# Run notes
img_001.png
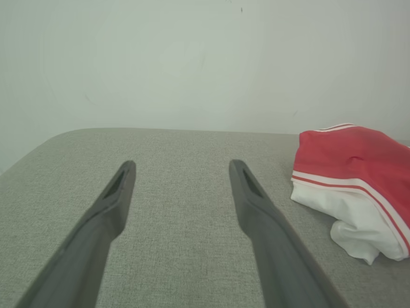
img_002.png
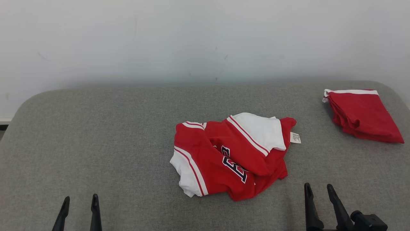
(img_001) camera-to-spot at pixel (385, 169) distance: 26.3 centimetres.
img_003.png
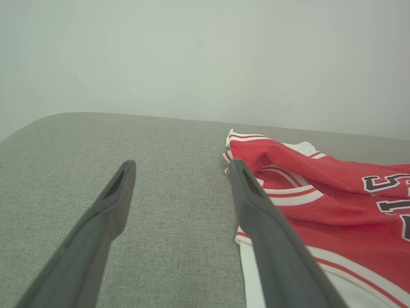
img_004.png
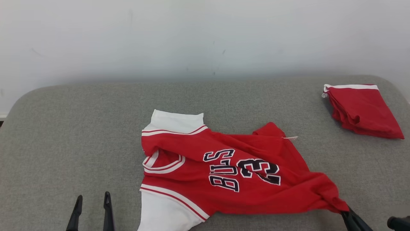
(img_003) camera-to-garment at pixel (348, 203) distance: 24.9 centimetres.
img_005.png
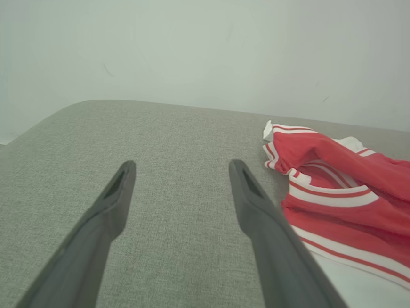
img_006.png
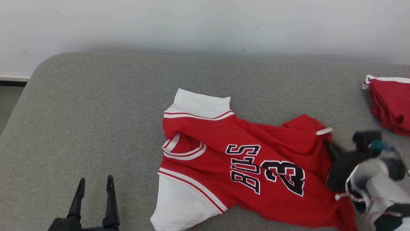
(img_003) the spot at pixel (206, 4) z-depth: 53.7 centimetres.
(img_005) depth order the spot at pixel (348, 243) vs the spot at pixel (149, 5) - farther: The spot at pixel (149, 5).
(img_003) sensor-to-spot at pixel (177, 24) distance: 55.2 centimetres.
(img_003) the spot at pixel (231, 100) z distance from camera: 64.3 centimetres.
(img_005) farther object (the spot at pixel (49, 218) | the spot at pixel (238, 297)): The spot at pixel (49, 218).
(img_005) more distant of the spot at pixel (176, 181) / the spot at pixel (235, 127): The spot at pixel (235, 127).
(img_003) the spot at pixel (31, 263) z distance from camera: 17.8 centimetres.
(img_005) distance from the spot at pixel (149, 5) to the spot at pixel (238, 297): 60.6 centimetres.
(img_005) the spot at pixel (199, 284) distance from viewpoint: 17.6 centimetres.
